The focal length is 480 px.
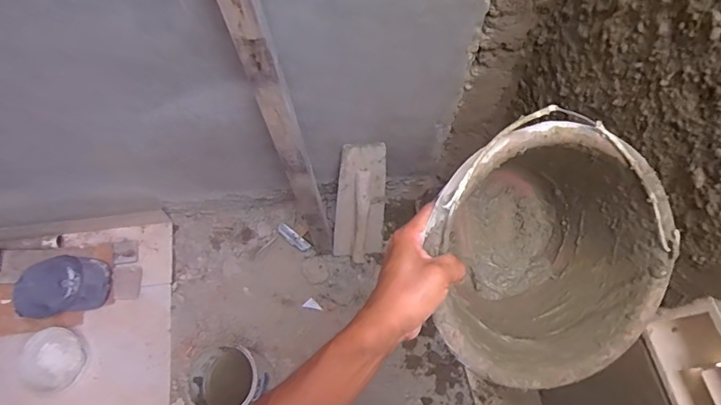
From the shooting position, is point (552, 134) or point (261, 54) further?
point (261, 54)

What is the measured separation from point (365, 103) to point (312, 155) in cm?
24.2

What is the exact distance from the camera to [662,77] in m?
0.630

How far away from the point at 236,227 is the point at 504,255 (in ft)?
3.474

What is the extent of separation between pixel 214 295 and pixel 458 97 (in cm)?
91.1

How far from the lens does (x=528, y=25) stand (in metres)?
0.874

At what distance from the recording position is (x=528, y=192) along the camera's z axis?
59.3 centimetres

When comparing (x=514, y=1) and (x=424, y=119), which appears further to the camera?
(x=424, y=119)

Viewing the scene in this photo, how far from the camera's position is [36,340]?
131.6cm

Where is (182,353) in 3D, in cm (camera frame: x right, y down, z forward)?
(-50.8, 43.2, 135.9)

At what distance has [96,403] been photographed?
1367 mm

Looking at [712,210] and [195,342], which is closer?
[712,210]

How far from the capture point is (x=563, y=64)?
838mm

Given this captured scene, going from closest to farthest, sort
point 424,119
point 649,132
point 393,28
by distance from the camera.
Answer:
point 649,132 < point 393,28 < point 424,119

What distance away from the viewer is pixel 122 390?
1.352 m

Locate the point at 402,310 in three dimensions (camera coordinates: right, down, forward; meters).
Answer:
(0.034, 0.088, 0.389)

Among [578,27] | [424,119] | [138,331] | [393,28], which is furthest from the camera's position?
[138,331]

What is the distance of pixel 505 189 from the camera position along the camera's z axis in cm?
59.0

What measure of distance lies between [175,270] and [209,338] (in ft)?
0.763

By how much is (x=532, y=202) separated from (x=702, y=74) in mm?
251

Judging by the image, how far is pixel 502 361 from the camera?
0.475 m

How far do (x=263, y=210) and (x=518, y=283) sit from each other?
101.8 centimetres

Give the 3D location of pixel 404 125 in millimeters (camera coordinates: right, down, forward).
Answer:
(107, -188, 1158)
